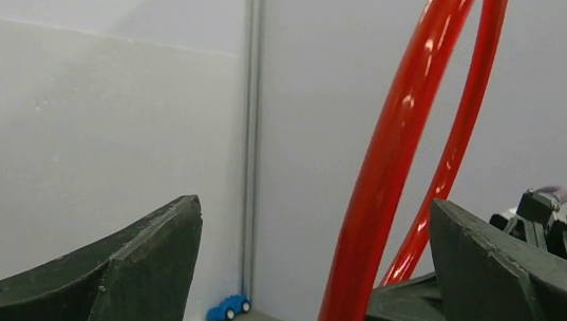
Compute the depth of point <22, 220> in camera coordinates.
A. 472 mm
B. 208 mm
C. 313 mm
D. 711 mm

D. 711 mm

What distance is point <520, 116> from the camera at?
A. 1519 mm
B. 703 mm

B. 703 mm

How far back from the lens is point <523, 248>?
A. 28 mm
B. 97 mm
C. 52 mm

B. 97 mm

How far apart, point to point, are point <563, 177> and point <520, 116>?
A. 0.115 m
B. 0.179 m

A. 0.115 m

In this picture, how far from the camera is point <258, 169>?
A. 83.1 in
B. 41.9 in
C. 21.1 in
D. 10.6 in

B. 41.9 in

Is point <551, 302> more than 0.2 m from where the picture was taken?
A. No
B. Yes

A. No

